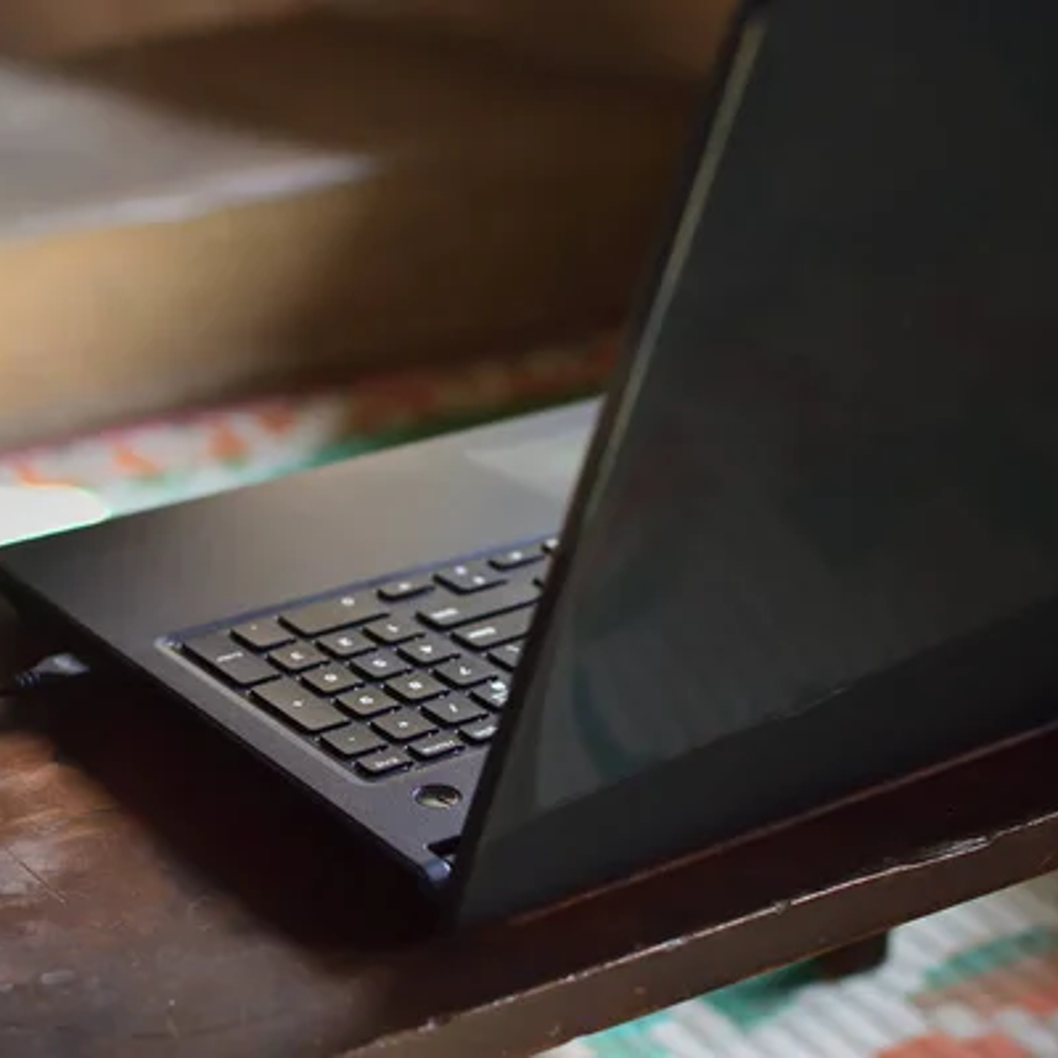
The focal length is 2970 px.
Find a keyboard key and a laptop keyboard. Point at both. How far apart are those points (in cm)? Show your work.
Keyboard key: pixel (477, 607), depth ≈ 87.5 cm
Laptop keyboard: pixel (390, 662), depth ≈ 84.2 cm
Difference in the image plane ≈ 3.0 cm
Depth difference = 87.5 - 84.2 = 3.3 cm
Total distance = sqrt(difference in the image plane^2 + depth difference^2) = sqrt(3.0^2 + 3.3^2) = 4.5 cm
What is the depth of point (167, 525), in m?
0.934
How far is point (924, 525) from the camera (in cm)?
72.7
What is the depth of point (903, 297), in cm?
67.3
